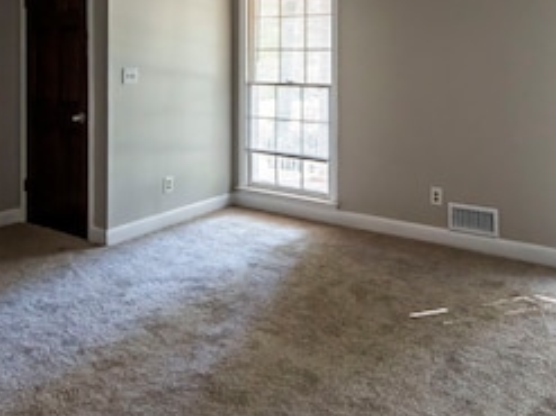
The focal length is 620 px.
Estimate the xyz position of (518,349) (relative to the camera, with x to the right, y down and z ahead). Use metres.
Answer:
(1.18, 0.67, 3.06)

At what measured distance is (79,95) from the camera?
15.8 feet

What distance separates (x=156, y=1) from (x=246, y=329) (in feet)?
9.20

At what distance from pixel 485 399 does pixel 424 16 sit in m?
2.85

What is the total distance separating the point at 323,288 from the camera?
3877 mm

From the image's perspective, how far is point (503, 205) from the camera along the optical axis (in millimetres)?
4309

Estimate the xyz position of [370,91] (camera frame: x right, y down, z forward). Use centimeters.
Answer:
(75, -95, 485)

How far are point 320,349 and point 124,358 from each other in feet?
3.03

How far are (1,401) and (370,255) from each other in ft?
8.18

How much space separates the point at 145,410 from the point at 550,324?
2.07 meters

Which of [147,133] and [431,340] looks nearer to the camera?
[431,340]

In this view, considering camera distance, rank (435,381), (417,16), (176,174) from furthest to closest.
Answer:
(176,174) → (417,16) → (435,381)

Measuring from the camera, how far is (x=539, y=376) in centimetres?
281

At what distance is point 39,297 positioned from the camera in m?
3.88

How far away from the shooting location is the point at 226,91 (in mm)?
5646

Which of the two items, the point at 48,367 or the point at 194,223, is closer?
the point at 48,367

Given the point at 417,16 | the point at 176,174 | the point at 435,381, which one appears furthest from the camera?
the point at 176,174

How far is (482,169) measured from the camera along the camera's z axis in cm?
436

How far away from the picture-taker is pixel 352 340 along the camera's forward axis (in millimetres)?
3221

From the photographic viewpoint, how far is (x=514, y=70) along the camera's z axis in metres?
4.06

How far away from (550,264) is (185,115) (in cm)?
308

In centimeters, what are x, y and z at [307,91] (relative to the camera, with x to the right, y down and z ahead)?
(27, -104, 530)
